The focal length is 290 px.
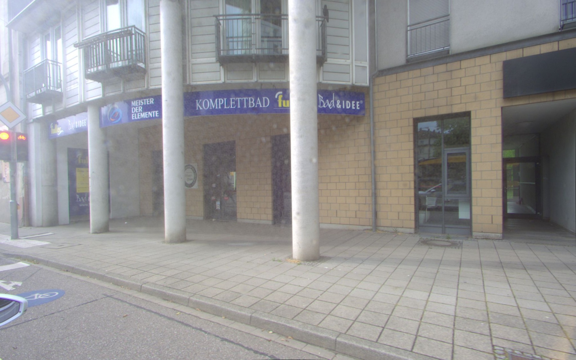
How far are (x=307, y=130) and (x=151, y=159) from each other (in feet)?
35.9

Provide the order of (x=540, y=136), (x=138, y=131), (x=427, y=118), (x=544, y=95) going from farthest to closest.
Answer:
(x=138, y=131)
(x=540, y=136)
(x=427, y=118)
(x=544, y=95)

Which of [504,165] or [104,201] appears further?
[104,201]

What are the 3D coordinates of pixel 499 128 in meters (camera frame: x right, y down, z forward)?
(4.85, -1.25, 6.78)

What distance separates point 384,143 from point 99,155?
28.4 ft

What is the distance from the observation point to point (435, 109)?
748 centimetres

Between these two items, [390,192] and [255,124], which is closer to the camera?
[390,192]

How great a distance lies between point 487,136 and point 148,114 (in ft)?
28.7

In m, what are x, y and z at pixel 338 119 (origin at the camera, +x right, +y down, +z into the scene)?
(1.50, -1.89, 8.84)

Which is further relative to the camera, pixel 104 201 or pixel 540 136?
pixel 540 136

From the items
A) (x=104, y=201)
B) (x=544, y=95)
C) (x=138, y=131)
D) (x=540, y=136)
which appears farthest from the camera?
(x=138, y=131)

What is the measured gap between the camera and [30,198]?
11.2m

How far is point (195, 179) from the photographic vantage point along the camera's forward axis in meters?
12.2

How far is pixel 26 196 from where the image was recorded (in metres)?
11.1

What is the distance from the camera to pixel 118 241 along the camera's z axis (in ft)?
24.4

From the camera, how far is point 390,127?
806 cm

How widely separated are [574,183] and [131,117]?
38.8 ft

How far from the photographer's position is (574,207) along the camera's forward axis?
731cm

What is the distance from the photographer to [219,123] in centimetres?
1144

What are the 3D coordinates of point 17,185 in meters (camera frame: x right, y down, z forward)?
(-10.54, 0.00, 11.46)

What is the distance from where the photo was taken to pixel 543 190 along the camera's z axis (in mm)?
10322

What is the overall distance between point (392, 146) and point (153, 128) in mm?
10777

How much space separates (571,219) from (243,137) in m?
9.82
